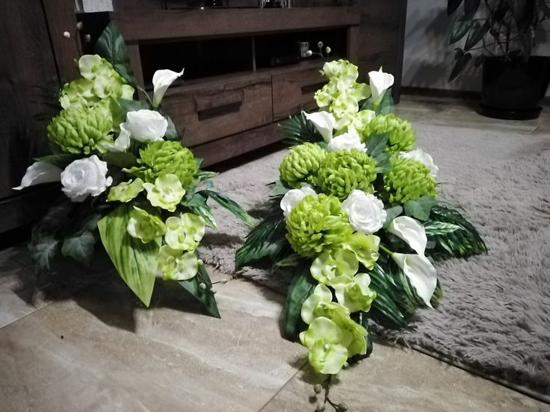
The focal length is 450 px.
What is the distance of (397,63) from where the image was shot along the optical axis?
7.96 ft

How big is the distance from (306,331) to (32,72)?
0.80 meters

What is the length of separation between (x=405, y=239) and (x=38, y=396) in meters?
0.61

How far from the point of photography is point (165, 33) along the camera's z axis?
125 centimetres

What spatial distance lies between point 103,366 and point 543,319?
0.69m

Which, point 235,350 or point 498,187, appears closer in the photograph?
point 235,350

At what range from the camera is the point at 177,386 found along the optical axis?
25.5 inches

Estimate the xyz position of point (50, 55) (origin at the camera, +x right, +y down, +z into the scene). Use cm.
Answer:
(-49, -33, 100)

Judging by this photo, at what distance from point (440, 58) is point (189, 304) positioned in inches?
95.9

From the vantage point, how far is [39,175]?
86 centimetres

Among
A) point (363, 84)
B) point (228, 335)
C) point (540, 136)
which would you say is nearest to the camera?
point (228, 335)

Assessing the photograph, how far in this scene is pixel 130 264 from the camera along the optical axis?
0.74 metres

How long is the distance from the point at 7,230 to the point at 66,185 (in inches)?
13.9

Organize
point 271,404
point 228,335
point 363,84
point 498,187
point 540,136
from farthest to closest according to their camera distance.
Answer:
point 540,136 → point 498,187 → point 363,84 → point 228,335 → point 271,404

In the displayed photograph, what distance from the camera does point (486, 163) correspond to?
1505 millimetres

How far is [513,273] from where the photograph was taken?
857 millimetres

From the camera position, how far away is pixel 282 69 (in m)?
1.69

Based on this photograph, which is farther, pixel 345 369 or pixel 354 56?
pixel 354 56

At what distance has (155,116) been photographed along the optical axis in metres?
0.81

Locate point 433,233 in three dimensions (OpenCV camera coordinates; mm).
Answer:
(297, 52, 850)

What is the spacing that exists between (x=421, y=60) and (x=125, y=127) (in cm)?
243

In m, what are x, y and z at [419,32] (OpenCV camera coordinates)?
(0.87, -1.04, 2.72)

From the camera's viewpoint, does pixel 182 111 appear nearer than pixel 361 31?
Yes
